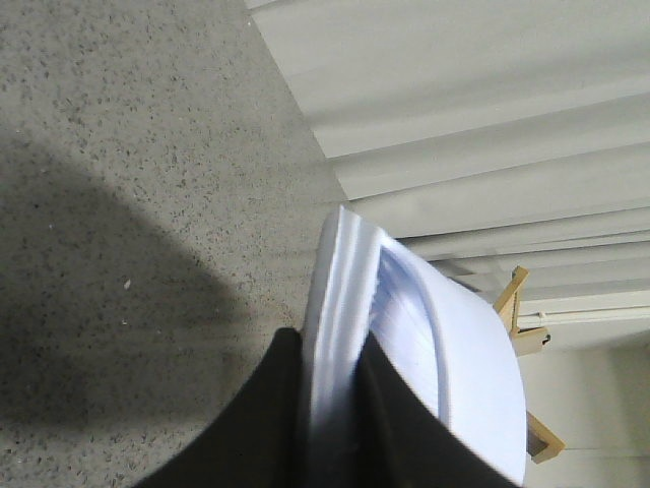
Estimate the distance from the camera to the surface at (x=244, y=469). ~2.5 inches
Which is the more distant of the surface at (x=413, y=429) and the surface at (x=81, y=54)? the surface at (x=81, y=54)
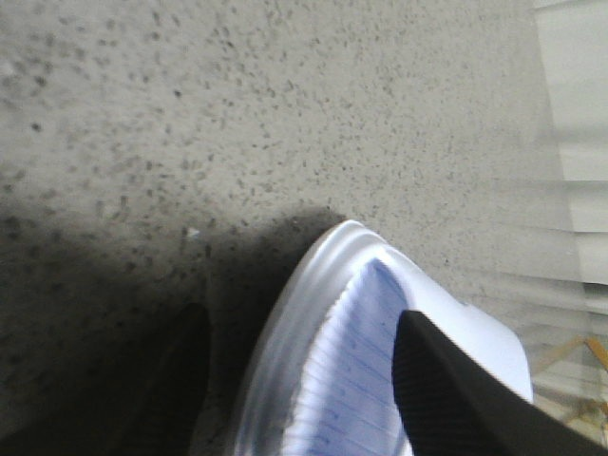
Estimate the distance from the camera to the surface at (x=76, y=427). ~2.5 inches
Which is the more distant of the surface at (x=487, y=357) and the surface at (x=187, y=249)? the surface at (x=487, y=357)
